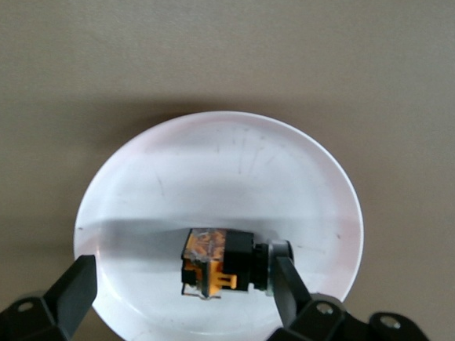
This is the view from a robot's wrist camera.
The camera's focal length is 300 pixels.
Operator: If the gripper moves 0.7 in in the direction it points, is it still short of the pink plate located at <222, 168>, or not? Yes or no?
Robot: yes
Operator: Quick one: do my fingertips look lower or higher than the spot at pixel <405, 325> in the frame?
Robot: higher
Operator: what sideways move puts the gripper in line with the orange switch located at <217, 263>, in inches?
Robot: right by 0.6 in
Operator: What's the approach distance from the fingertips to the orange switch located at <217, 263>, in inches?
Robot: 0.5 in
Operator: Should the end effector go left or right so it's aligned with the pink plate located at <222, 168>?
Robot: right
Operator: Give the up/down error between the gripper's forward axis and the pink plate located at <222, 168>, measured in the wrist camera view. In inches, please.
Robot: up by 1.8 in
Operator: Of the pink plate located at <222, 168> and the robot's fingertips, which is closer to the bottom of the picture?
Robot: the robot's fingertips
